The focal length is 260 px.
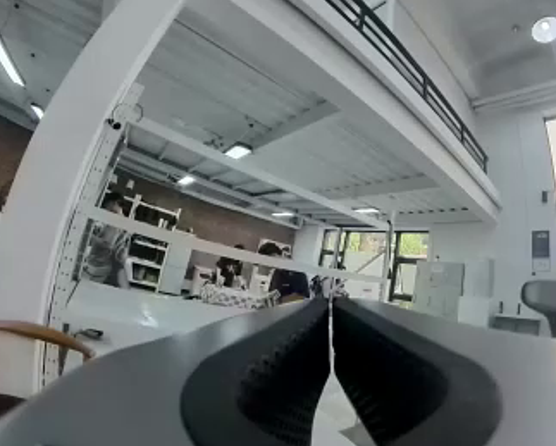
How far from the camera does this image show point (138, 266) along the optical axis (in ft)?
18.992

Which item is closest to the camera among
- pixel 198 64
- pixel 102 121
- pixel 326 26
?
pixel 102 121

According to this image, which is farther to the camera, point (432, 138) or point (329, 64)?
point (432, 138)

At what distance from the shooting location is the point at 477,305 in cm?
345.5

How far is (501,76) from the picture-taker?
142.60 inches

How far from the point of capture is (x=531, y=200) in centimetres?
323.9

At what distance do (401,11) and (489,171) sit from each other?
342.6cm

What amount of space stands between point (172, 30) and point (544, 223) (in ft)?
18.702

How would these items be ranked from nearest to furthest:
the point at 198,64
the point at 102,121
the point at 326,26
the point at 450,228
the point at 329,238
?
the point at 102,121 < the point at 326,26 < the point at 198,64 < the point at 450,228 < the point at 329,238

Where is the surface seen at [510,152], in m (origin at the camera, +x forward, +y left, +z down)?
(3.622, -4.401, -1.207)

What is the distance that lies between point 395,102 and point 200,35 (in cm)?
170.1

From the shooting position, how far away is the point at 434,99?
282.3cm

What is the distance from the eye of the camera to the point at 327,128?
2649 mm

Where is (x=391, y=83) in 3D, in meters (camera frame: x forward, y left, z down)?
(1.711, -0.871, -1.088)

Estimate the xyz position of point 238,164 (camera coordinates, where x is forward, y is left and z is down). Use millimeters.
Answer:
(1303, 205, -291)

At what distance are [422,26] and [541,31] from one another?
6.963ft

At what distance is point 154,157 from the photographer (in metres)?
1.597

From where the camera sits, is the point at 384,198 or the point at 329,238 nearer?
the point at 384,198

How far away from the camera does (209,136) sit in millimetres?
3204

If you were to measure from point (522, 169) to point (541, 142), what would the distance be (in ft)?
2.286

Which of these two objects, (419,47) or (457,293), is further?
(457,293)

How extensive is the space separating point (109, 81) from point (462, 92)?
5595 mm

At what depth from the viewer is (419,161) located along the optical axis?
91.40 inches
